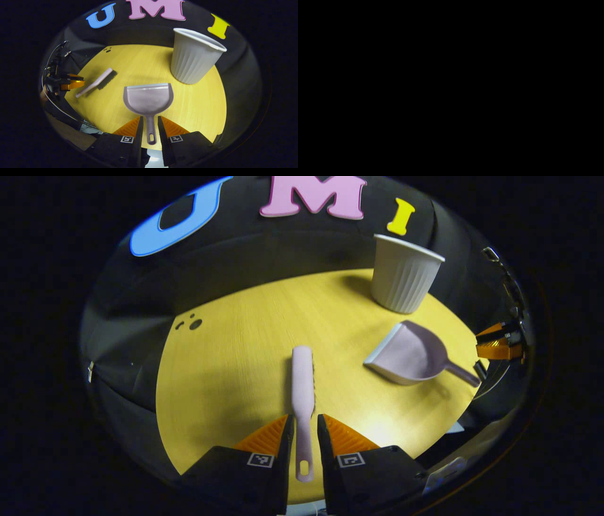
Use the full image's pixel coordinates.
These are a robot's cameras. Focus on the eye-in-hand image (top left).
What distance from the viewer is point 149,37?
48.6 cm

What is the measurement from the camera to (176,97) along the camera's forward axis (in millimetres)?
294

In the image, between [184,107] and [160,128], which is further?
[184,107]

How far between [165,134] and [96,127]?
32.7 centimetres

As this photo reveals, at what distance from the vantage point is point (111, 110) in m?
0.273

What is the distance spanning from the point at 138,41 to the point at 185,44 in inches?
20.86

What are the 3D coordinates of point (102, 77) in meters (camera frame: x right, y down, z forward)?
(-0.223, -0.046, 0.303)

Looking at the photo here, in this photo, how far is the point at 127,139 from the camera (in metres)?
0.061

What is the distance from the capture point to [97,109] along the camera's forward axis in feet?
0.891

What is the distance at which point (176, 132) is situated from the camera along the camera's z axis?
7.8 cm

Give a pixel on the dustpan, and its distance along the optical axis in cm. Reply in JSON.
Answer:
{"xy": [149, 99], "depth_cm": 26.7}

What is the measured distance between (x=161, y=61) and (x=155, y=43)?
261mm

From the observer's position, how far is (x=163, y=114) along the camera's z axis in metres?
0.254

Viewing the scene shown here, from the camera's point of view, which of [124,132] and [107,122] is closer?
[124,132]

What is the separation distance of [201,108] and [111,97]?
0.405m

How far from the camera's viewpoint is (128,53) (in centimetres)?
51.5

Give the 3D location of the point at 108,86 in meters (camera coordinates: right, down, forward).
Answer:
(-0.210, 0.003, 0.341)

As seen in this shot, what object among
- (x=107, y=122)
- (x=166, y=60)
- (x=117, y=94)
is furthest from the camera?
(x=166, y=60)
